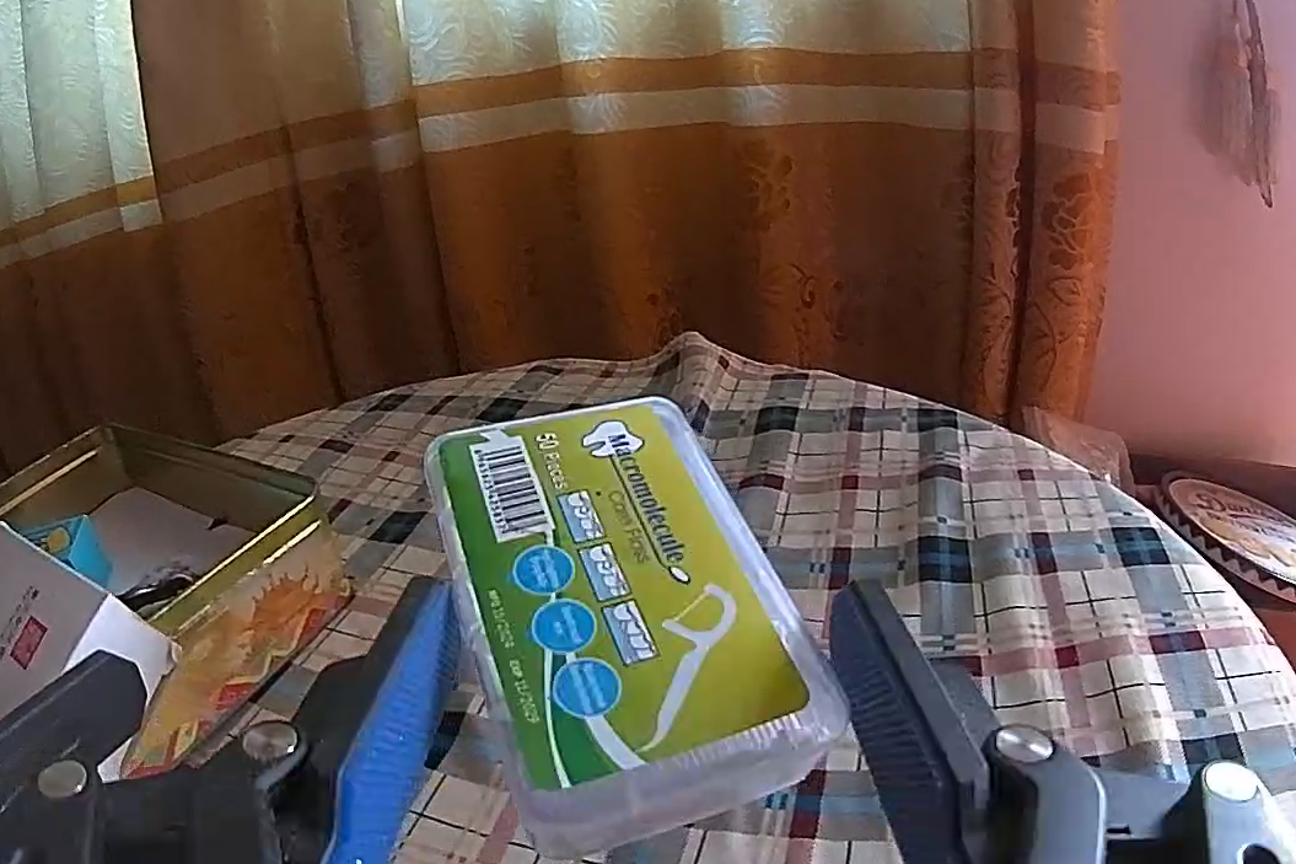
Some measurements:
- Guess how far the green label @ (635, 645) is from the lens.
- 0.107 meters
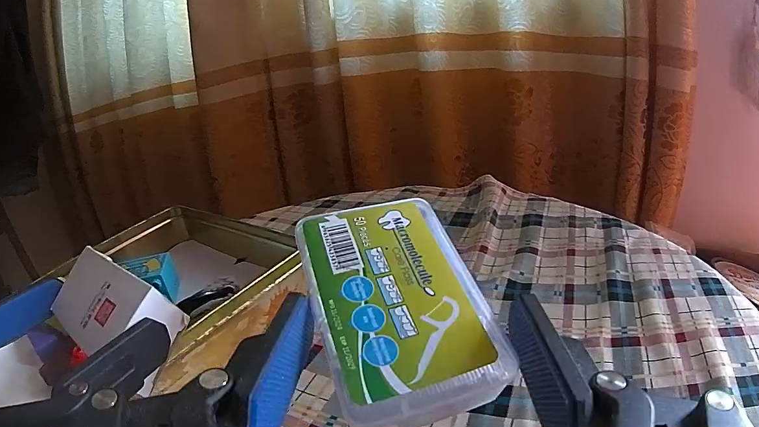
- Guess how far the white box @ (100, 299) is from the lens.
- 0.122 meters
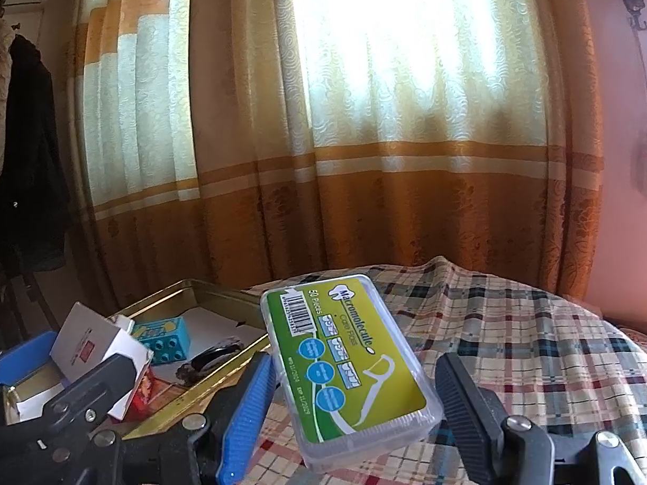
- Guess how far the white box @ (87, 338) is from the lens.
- 0.122 meters
